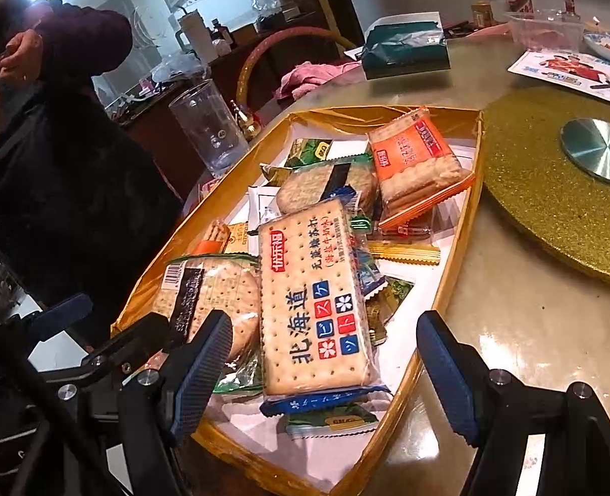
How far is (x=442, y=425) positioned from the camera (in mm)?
156

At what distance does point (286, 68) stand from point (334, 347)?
4.734 feet

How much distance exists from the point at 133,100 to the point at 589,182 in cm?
135.4

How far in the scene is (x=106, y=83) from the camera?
9.619 ft

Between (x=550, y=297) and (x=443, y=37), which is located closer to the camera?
(x=550, y=297)

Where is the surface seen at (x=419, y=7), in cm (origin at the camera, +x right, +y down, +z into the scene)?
(60.5, -131.0, 123.2)

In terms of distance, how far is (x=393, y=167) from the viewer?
0.209 metres

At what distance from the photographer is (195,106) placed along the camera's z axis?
1.367 ft

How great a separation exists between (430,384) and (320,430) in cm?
7.9

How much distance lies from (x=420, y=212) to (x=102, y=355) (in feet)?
0.622

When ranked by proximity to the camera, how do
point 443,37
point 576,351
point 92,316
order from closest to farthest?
1. point 576,351
2. point 443,37
3. point 92,316

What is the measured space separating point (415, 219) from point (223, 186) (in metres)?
0.189

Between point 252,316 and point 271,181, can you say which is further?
point 271,181

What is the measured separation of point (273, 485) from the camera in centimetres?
10.9

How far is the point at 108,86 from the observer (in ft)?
9.709

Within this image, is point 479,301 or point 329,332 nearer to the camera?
point 329,332

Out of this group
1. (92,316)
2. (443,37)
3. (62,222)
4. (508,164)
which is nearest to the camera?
(508,164)

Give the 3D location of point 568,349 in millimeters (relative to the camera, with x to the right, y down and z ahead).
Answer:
(174, 72, 143)

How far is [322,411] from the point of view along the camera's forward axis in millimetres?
139

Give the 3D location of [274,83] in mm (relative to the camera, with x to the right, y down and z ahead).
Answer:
(-149, -741, 1263)

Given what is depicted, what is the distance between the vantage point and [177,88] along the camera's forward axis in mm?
1056

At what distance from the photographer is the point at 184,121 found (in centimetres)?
42.3

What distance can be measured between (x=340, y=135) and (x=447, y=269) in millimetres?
233
